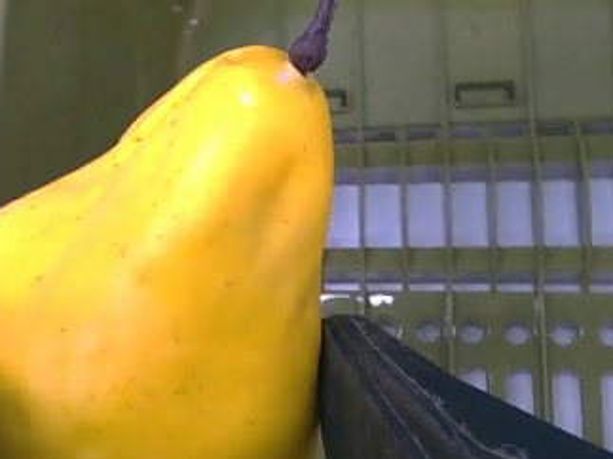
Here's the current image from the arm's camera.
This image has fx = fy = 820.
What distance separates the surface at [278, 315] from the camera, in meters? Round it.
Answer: Around 0.13 meters.
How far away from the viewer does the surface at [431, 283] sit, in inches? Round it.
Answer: Around 13 inches.
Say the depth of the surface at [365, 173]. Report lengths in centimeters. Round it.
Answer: Around 33 centimeters.
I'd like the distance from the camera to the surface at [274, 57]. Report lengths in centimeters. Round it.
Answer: Around 13 centimeters.
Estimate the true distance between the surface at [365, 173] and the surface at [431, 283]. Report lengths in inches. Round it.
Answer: Around 2 inches.
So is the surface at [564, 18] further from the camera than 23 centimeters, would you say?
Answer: Yes.
